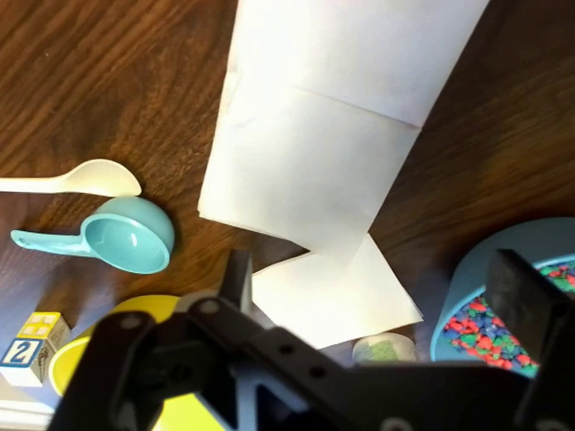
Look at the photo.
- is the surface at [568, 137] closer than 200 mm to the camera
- Nope.
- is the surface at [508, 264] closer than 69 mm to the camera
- Nope.
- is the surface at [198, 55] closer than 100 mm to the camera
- Nope.
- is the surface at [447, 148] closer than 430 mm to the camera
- Yep.
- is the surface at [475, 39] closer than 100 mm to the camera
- Nope.
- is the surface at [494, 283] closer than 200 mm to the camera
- Yep.
